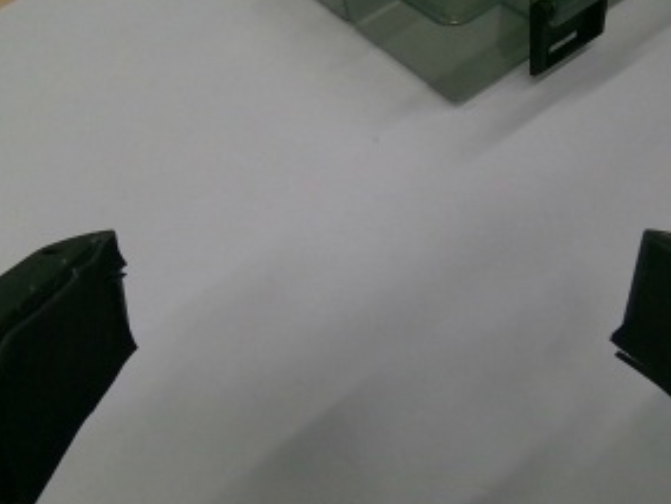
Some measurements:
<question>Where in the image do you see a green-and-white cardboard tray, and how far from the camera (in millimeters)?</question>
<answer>I can't find the green-and-white cardboard tray in this picture.</answer>
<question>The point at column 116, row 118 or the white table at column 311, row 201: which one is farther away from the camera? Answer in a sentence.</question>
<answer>The more distant is the point at column 116, row 118.</answer>
